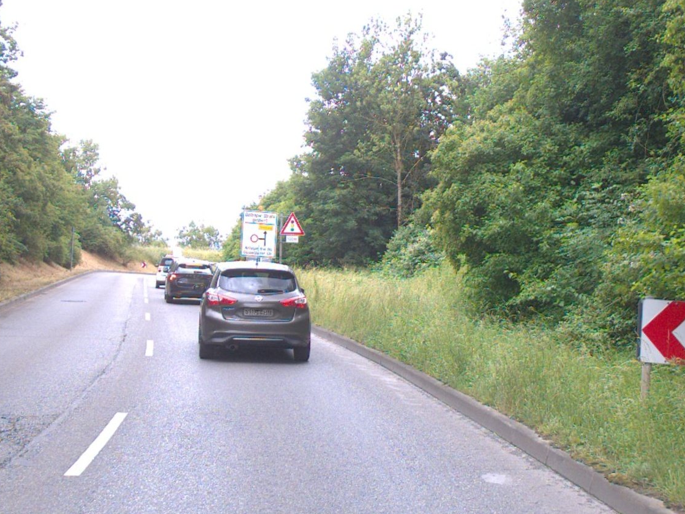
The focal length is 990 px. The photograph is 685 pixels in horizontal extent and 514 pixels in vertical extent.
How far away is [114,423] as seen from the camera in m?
9.40

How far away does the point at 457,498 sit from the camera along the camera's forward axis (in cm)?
667

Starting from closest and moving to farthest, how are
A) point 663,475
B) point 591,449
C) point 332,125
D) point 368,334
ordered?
point 663,475 → point 591,449 → point 368,334 → point 332,125

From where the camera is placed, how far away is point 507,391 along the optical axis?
33.2ft

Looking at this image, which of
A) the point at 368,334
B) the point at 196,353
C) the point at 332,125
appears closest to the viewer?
the point at 196,353

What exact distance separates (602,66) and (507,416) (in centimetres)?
969

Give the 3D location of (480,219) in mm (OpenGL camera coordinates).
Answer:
(2492, 645, -17735)

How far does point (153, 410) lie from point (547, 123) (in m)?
10.4

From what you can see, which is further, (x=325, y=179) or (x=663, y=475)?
(x=325, y=179)

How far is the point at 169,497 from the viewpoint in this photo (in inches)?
262

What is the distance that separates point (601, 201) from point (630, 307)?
13.6 ft

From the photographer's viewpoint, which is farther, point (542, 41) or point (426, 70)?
point (426, 70)

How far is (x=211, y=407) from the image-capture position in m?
10.6

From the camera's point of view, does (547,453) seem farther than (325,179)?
No

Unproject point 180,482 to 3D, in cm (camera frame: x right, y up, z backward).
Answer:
(-115, -152, -701)

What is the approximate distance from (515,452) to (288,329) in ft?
23.6

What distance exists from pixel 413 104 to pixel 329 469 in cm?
5127

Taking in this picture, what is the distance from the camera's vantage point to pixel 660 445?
22.7ft

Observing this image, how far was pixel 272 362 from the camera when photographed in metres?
15.6

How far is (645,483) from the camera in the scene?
6461 mm

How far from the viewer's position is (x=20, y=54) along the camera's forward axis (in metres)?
22.8

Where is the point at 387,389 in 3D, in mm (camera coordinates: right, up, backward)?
(577, -1626, -12738)

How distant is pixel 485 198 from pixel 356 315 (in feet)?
12.8
